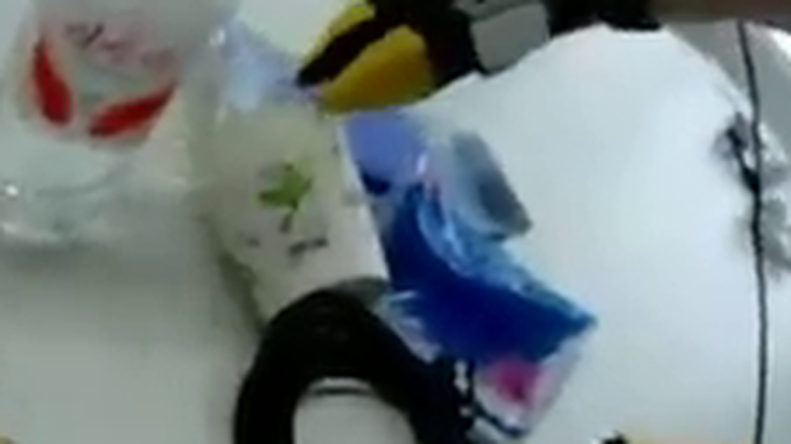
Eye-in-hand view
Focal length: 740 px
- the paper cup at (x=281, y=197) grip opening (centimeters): 6.2
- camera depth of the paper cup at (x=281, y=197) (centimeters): 29.4
